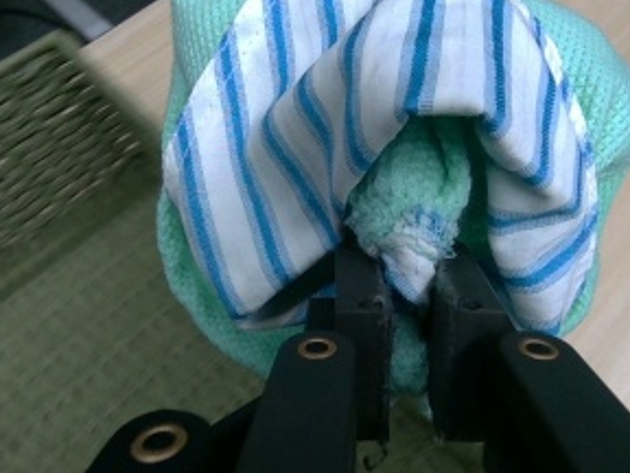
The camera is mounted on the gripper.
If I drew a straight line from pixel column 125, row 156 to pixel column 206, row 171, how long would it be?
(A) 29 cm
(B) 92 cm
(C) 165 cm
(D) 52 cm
(A) 29 cm
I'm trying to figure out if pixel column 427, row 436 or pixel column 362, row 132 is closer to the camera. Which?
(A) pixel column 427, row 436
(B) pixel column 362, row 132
(B) pixel column 362, row 132
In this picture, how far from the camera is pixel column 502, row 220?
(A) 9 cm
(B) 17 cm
(A) 9 cm
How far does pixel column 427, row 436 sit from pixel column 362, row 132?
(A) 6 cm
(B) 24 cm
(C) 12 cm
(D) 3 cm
(B) 24 cm
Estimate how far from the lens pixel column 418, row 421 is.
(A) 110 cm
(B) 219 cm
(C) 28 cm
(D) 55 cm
(C) 28 cm
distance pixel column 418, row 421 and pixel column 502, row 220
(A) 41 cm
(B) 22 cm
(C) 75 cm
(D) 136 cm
(B) 22 cm
